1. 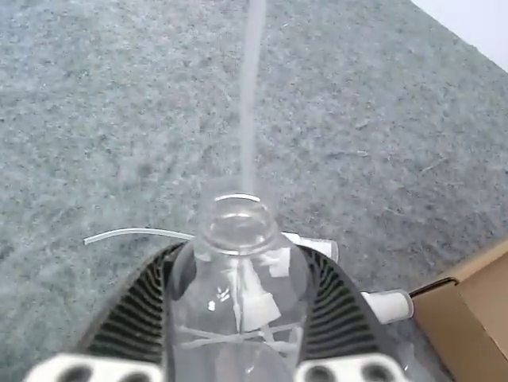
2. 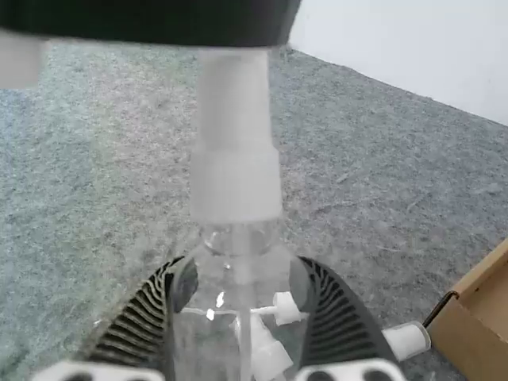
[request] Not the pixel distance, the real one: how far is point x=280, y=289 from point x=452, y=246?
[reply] Around 0.273 m, point to point.
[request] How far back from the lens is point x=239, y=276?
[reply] I'd estimate 0.100 m.
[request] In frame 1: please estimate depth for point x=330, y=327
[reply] Roughly 0.096 m.
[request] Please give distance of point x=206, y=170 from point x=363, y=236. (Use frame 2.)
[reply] It's about 0.257 m.
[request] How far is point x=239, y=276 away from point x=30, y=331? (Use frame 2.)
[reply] roughly 0.217 m
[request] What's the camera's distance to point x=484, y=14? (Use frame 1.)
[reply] Maybe 0.417 m.
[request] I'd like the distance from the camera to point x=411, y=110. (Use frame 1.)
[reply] 0.385 m, roughly.
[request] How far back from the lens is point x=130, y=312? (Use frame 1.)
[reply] I'd estimate 0.094 m.
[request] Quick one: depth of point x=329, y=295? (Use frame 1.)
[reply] Close to 0.108 m.
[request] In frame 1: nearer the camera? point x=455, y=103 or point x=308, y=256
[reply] Point x=308, y=256 is in front.
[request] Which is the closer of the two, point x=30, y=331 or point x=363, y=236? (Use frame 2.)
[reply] Going with point x=30, y=331.
